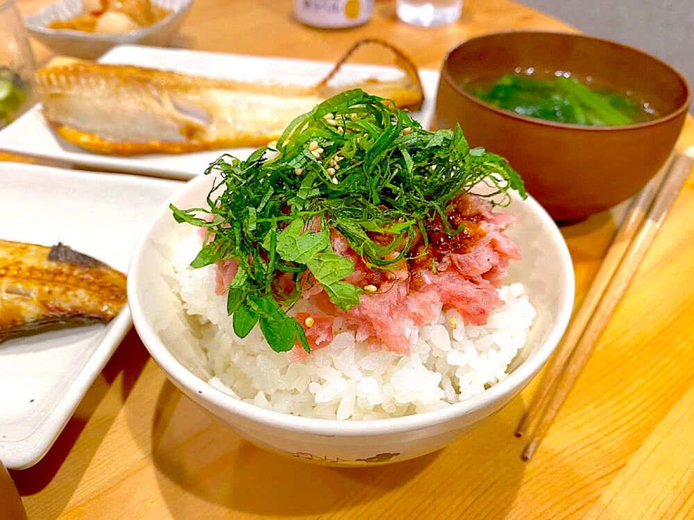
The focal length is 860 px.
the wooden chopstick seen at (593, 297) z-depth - 28.2cm
